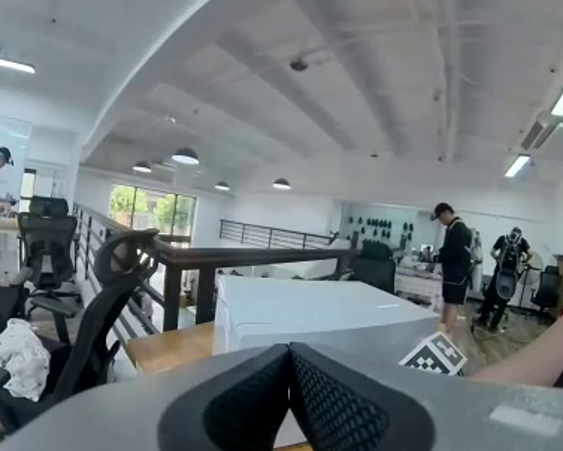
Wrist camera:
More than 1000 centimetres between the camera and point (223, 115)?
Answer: No
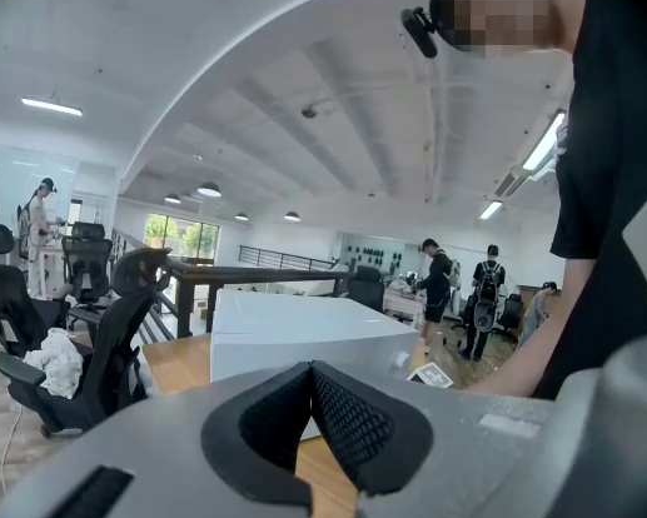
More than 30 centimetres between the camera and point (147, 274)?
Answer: Yes
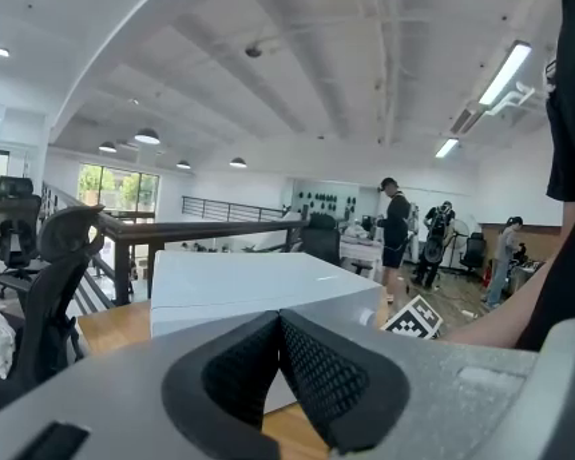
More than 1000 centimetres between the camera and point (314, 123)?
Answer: No
